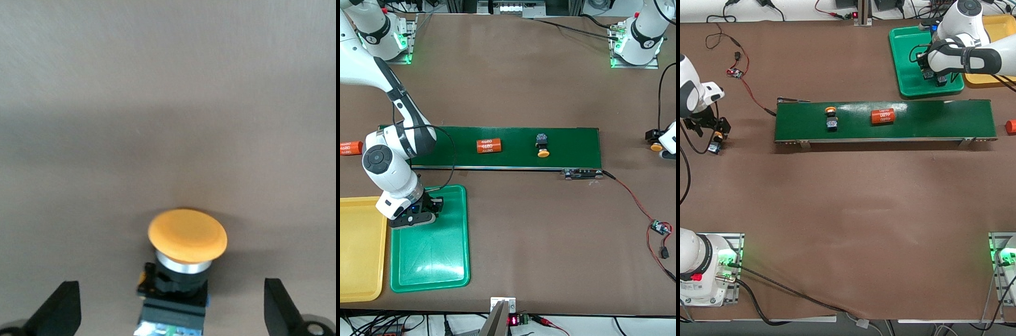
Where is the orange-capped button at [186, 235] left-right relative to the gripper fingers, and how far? right 0.3 in
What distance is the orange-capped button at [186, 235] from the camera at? 5.9 in
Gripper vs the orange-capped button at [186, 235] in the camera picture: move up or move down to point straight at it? up
